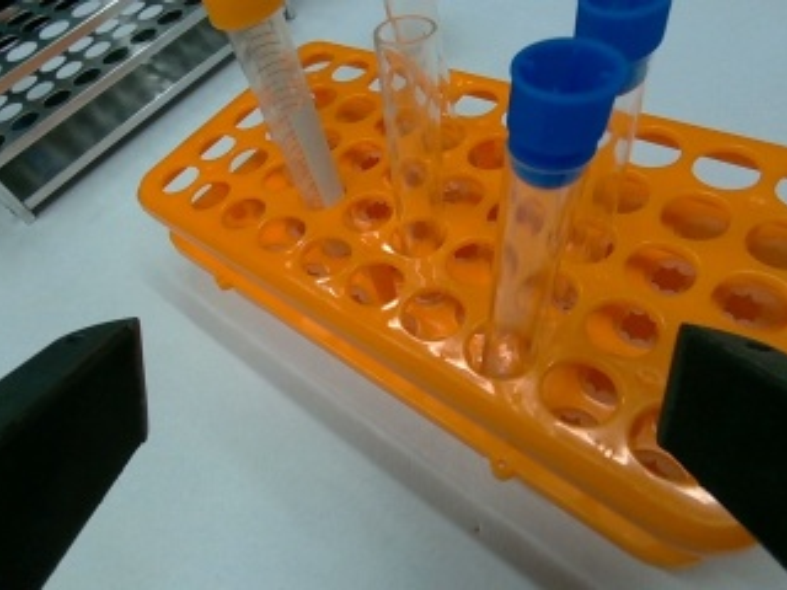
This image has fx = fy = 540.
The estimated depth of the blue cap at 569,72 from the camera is 8.6 cm.
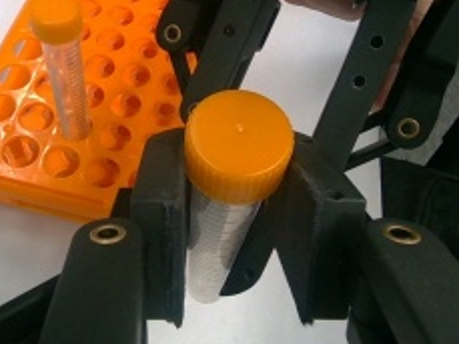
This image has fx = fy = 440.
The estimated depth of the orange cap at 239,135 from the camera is 8.6 cm.
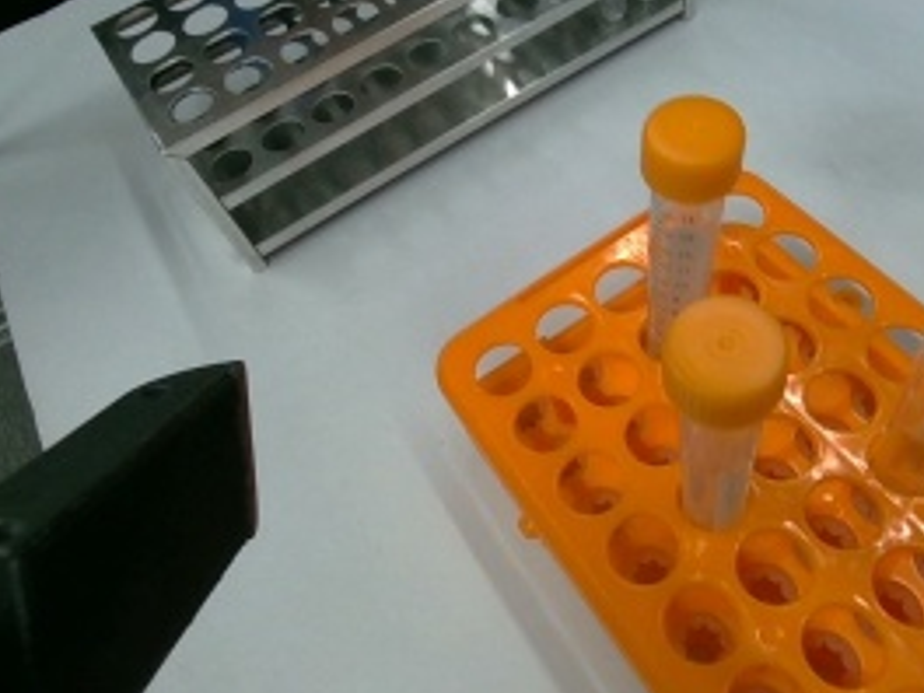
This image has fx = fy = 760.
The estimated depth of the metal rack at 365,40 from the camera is 28.5 cm.
